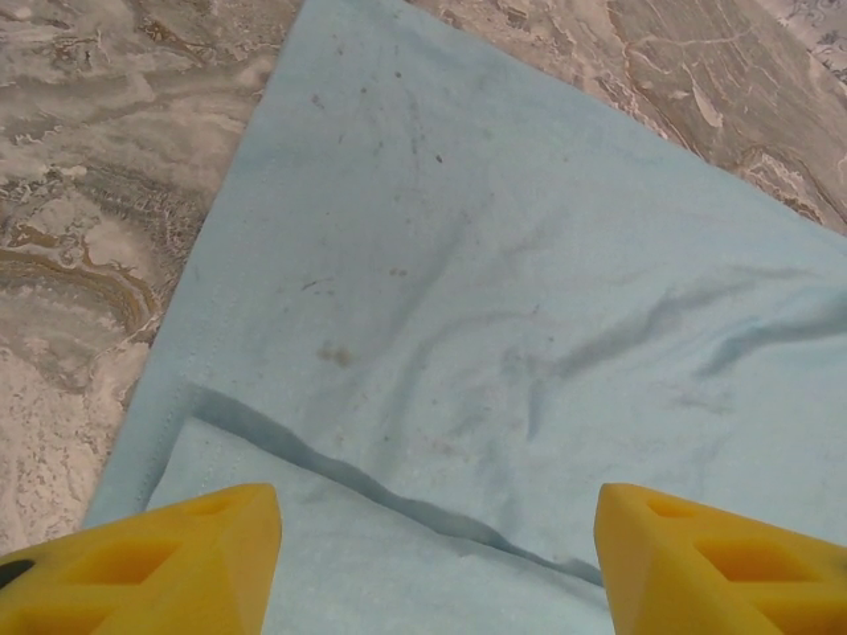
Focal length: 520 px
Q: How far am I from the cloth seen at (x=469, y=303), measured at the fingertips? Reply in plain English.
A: Roughly 13.9 centimetres.
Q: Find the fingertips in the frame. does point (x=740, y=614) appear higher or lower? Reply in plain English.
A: Point (x=740, y=614) is lower in the frame.
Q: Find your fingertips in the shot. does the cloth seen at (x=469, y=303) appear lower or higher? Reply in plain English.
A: In the shot, the cloth seen at (x=469, y=303) appears higher than the fingertips.
